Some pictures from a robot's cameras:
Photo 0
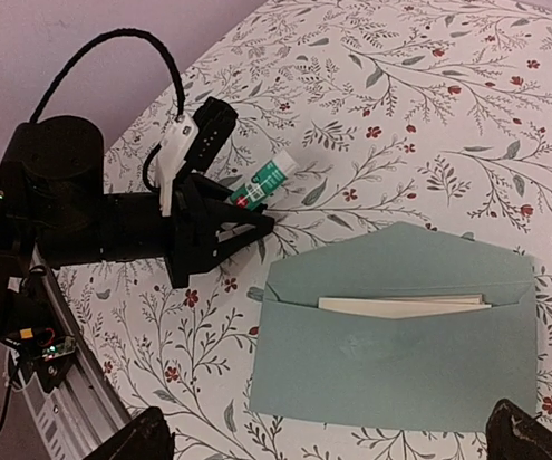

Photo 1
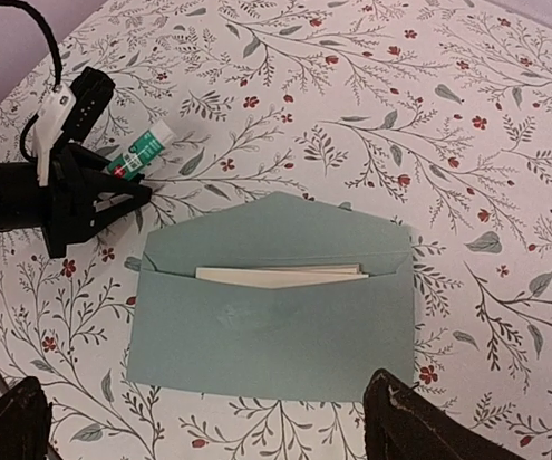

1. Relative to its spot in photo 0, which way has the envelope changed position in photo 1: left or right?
Left
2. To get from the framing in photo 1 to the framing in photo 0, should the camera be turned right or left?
Left
